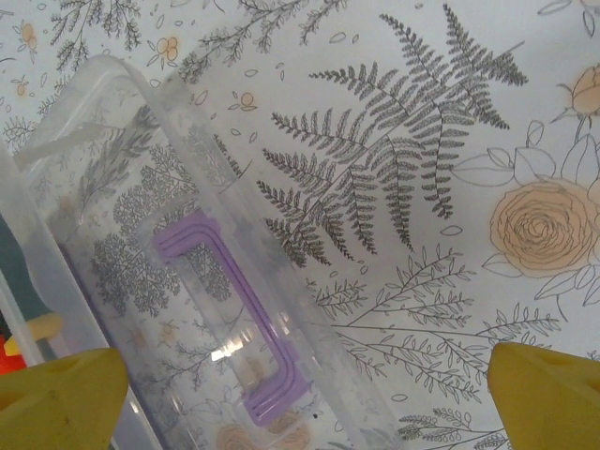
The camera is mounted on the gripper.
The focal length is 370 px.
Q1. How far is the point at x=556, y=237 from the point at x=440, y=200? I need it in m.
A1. 0.049 m

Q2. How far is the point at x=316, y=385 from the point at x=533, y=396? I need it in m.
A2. 0.145 m

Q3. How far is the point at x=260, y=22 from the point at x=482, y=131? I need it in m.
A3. 0.129 m

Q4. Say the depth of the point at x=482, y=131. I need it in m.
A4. 0.160 m

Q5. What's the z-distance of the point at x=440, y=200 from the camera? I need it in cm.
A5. 17.0 cm

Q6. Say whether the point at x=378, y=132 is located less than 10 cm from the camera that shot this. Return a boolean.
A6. false

